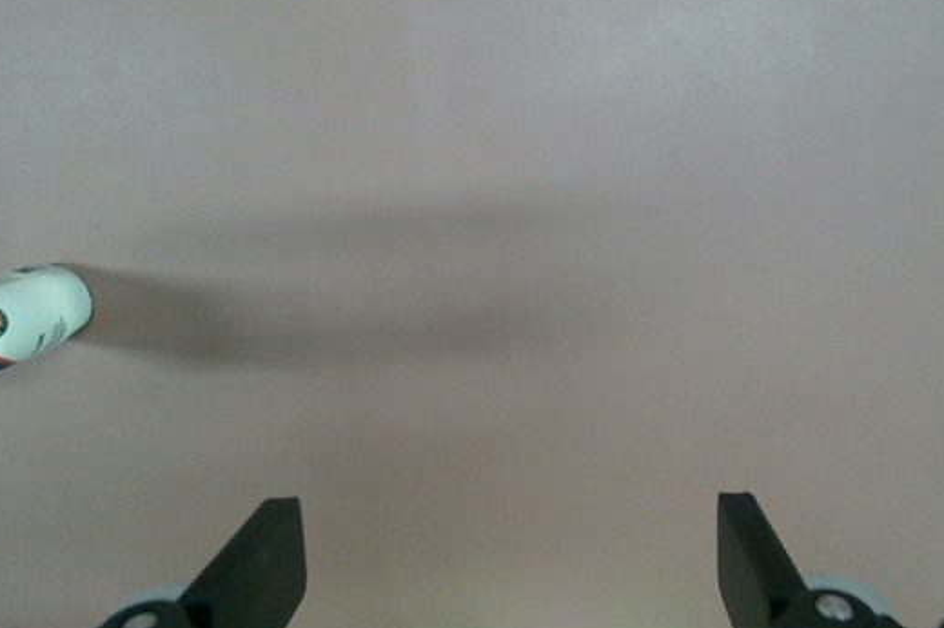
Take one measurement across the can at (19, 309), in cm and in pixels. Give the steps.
Physical span: about 7.0 cm
Opposite edges: (4, 274), (39, 352)
Apparent span = sqrt((39 - 4)^2 + (352 - 274)^2) = 85 px
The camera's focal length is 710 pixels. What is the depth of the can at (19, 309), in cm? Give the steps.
Depth = focal length * physical span / apparent span = 710 * 7.0 / 85 = 58.5 cm
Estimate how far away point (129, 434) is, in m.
0.66
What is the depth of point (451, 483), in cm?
66.3
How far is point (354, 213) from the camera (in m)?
0.61
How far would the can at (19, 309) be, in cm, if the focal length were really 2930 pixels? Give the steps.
Depth = focal length * physical span / apparent span = 2930 * 7.0 / 85 = 241.3 cm
